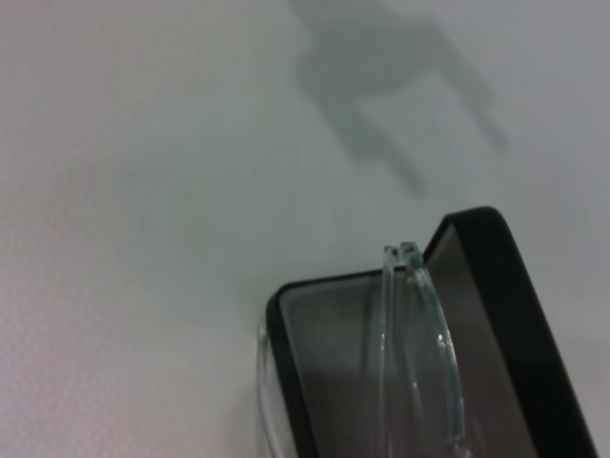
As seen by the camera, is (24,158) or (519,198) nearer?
(24,158)

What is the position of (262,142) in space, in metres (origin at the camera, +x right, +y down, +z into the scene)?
(-0.023, -0.041, 0.266)

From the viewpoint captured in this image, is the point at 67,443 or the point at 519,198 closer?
the point at 67,443

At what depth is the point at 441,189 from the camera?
0.974ft

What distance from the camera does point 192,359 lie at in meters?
0.22

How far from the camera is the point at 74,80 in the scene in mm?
241

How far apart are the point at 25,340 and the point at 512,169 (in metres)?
0.25

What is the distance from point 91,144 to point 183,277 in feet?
0.21

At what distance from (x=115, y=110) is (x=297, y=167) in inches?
3.24

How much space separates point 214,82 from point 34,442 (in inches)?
6.51

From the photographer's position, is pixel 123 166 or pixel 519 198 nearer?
pixel 123 166

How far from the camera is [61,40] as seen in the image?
246mm

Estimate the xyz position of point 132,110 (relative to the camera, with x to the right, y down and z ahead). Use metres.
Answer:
(-0.076, -0.051, 0.247)

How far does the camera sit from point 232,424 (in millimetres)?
214

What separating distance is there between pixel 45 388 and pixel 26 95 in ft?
0.38

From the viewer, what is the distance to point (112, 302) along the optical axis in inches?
8.39

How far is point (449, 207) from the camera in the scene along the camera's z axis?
29.4 cm

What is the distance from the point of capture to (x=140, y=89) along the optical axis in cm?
25.2

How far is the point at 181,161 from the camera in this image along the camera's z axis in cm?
24.7

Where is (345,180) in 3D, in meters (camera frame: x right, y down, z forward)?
(0.016, -0.024, 0.275)
